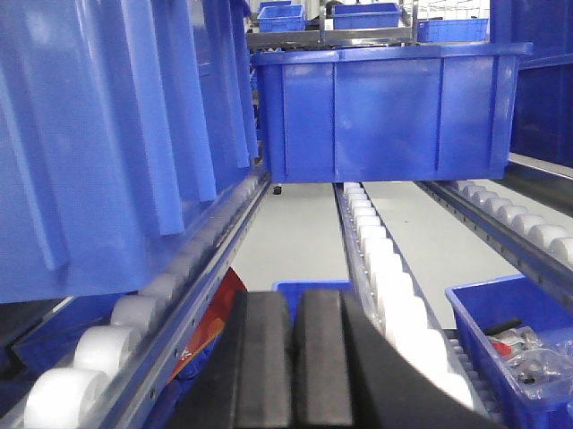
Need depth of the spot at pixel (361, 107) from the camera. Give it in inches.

The camera sees the spot at pixel (361, 107) at a depth of 22.9 inches.

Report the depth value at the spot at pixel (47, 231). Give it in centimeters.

The camera sees the spot at pixel (47, 231) at a depth of 21.5 centimeters.

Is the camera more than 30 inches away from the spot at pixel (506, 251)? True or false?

false

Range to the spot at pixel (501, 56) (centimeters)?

Looking through the camera, the spot at pixel (501, 56) is about 54.2 centimeters away.

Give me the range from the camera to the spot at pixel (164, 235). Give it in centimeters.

The spot at pixel (164, 235) sits 25.5 centimeters from the camera.

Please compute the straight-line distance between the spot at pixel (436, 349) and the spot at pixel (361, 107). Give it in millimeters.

A string stretched from the spot at pixel (436, 349) to the spot at pixel (361, 107) would measure 396 millimeters.

